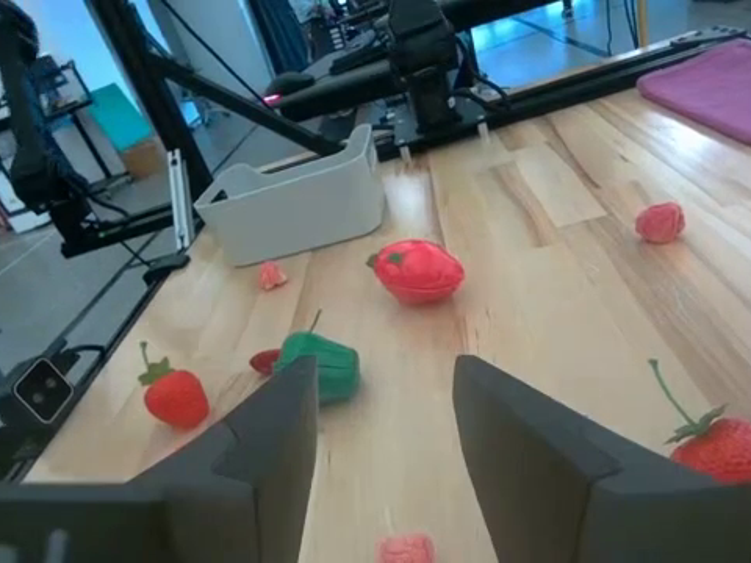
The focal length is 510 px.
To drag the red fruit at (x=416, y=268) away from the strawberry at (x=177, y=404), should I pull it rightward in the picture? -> Yes.
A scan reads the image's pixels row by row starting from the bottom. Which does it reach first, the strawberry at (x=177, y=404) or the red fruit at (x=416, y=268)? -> The strawberry.
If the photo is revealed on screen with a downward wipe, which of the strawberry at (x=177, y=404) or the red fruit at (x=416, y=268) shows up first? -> The red fruit.
